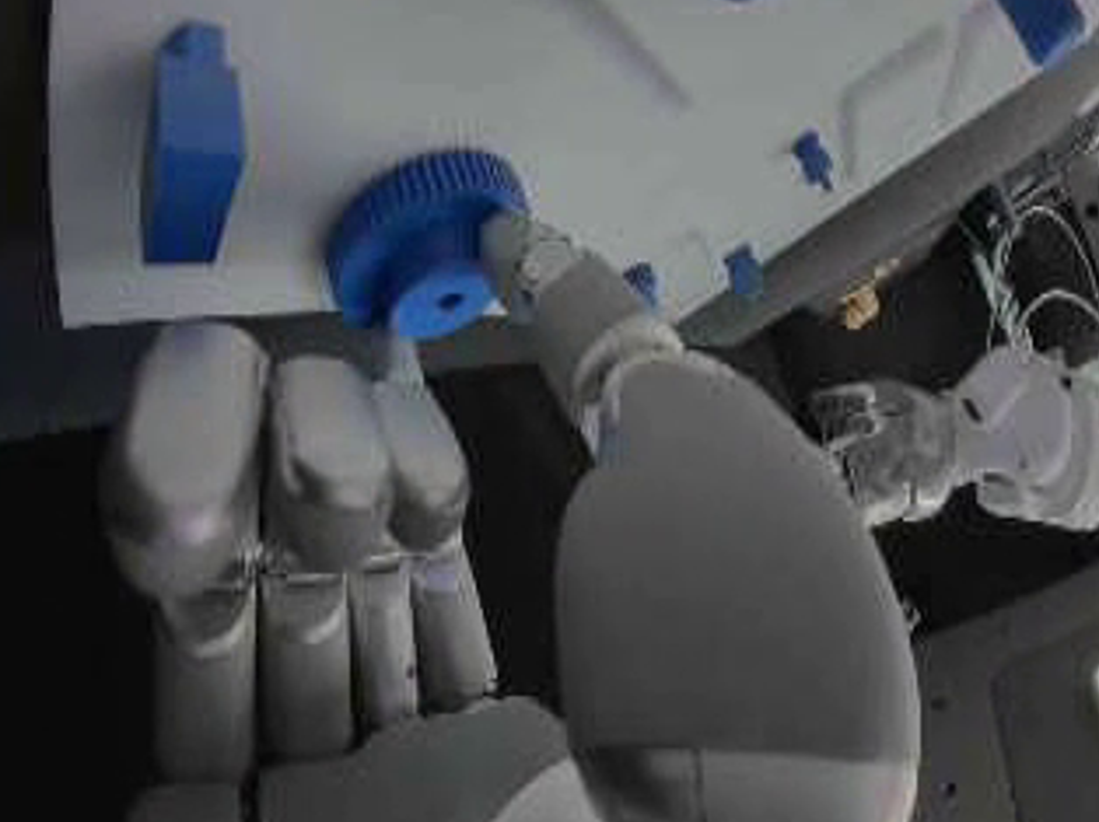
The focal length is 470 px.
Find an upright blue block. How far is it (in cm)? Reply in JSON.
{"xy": [197, 138], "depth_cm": 5.1}
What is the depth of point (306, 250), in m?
0.12
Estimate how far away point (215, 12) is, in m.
0.06
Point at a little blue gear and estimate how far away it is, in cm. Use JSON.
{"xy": [418, 250], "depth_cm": 11.6}
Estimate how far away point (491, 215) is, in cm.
11.7
